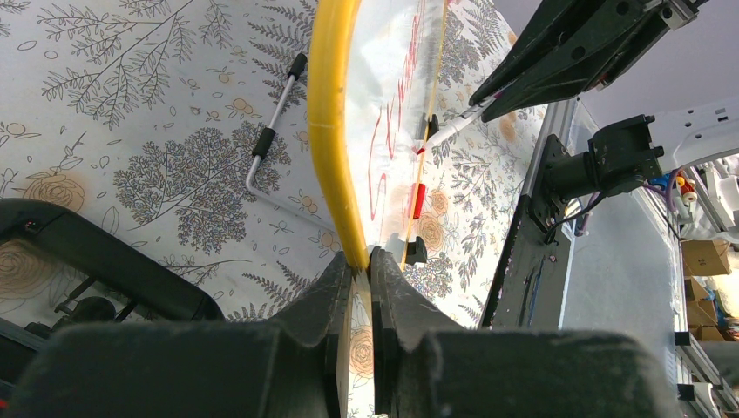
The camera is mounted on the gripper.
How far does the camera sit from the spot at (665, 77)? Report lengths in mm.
707 mm or so.

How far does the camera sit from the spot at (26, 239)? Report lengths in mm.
188 mm or so.

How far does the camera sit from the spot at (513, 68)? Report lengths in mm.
268 mm or so.

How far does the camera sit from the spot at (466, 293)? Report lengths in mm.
410 mm or so.

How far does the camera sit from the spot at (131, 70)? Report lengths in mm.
261 mm or so.

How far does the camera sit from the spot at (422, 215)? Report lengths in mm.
400 mm or so.

